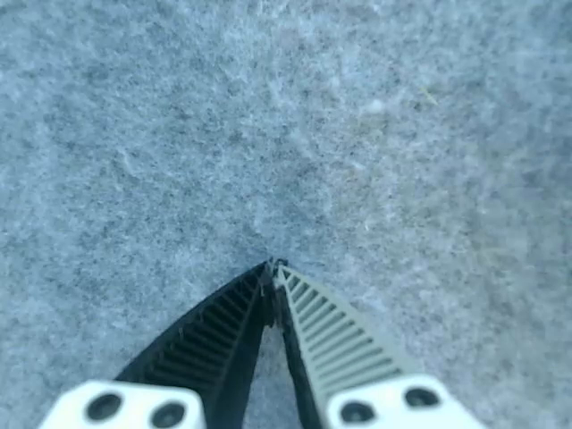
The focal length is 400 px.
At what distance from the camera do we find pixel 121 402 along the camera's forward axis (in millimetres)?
69

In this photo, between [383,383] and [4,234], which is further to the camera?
[4,234]

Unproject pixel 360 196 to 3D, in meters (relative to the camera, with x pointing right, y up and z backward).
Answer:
(0.021, 0.002, -0.115)

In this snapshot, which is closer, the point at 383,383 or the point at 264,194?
the point at 383,383

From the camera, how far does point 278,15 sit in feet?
0.363

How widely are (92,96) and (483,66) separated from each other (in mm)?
109

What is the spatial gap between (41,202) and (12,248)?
0.017 meters

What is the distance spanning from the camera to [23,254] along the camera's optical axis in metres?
0.123

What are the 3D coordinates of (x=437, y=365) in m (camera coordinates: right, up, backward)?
(0.044, -0.048, -0.120)

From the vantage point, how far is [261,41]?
11.2cm

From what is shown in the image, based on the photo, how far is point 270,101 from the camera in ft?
0.373

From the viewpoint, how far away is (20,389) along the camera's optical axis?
127 millimetres

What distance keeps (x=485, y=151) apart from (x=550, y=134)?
1.8 cm

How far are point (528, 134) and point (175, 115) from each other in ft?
0.323

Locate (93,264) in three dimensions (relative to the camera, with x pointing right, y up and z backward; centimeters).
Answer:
(-5.9, -1.8, -12.3)

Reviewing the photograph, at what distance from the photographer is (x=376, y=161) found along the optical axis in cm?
11.4

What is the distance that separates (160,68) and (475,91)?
87 millimetres

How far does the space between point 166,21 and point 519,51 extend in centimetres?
9.7

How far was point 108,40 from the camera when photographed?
0.114 m

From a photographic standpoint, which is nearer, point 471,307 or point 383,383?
point 383,383

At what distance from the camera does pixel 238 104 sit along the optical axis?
11.5 centimetres
